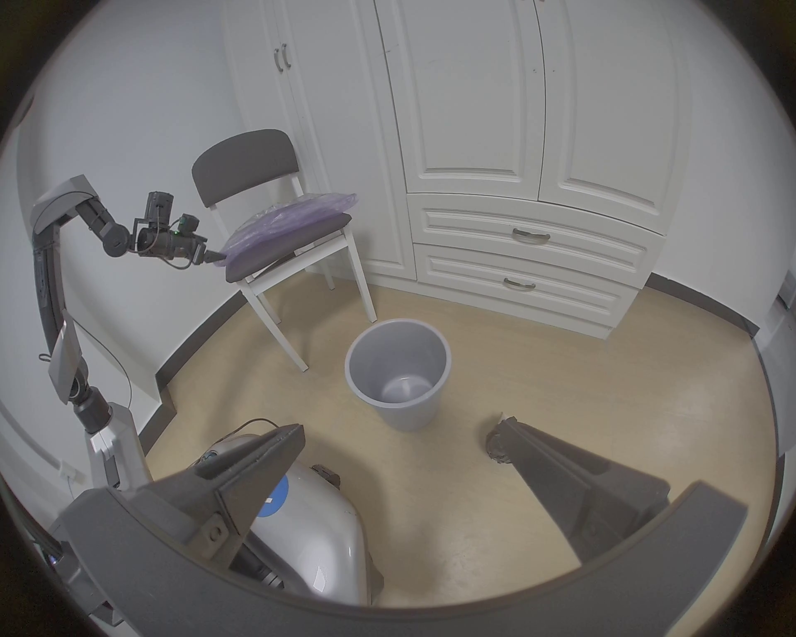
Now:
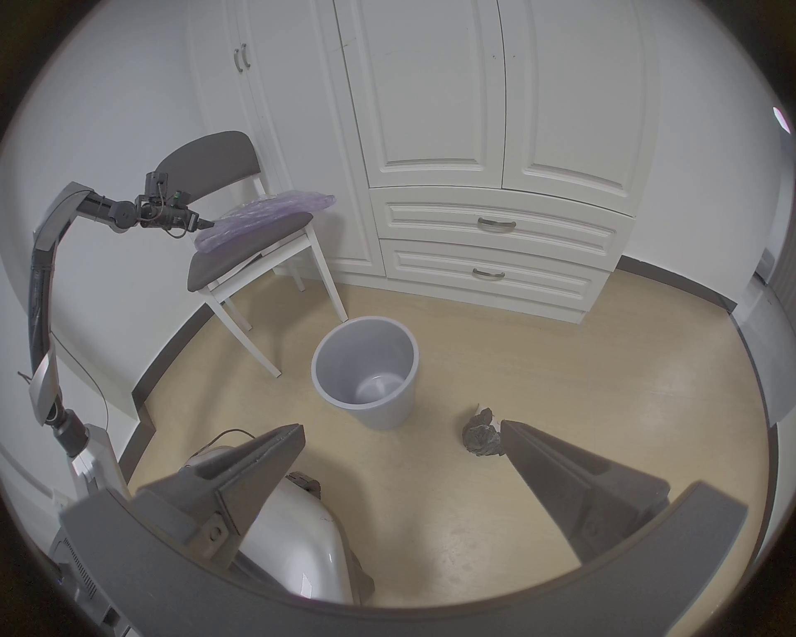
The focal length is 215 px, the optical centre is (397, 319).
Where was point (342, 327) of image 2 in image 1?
[377, 326]
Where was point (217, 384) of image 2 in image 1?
[243, 374]
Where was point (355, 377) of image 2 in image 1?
[383, 377]
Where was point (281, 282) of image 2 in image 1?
[311, 280]
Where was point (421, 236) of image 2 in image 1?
[454, 243]
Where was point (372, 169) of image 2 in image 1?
[411, 175]
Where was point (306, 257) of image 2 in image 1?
[340, 257]
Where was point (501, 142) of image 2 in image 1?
[538, 155]
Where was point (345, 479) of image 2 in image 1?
[365, 475]
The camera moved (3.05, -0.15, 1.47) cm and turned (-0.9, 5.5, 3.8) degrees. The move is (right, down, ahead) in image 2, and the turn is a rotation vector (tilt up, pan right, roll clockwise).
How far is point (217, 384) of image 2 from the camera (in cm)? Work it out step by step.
In image 1: (243, 374)
Lens distortion: too large to triangulate
Estimated depth ≈ 70.1 cm
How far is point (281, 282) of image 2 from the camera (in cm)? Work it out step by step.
In image 1: (311, 280)
Lens distortion: too large to triangulate
Estimated depth ≈ 114.4 cm
